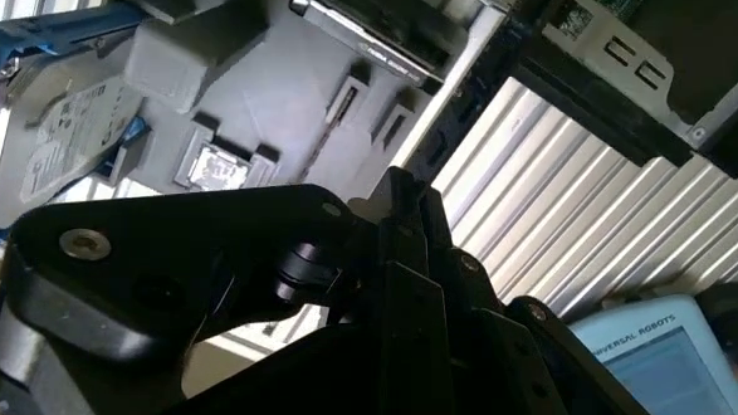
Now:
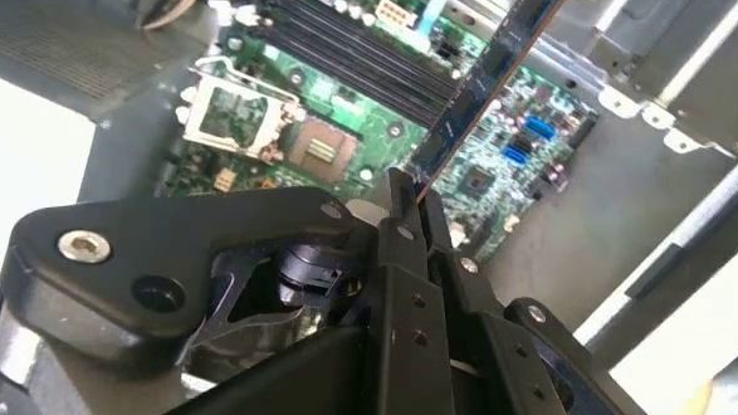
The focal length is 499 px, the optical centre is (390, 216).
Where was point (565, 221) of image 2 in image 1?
out of view
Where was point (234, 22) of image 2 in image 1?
out of view
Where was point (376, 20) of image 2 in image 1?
out of view
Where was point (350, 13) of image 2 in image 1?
out of view
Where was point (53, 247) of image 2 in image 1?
on the gripper
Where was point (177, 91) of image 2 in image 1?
out of view
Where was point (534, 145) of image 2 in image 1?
out of view
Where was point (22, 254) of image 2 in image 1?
on the gripper
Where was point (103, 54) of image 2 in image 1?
out of view
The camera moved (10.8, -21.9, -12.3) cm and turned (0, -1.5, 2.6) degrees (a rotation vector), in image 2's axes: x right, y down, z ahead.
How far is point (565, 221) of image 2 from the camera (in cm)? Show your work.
Match in image 1: out of view, so can't triangulate
Estimated depth ~ 33.6 cm
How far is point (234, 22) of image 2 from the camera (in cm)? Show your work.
Match in image 1: out of view, so can't triangulate
Estimated depth ~ 30.4 cm
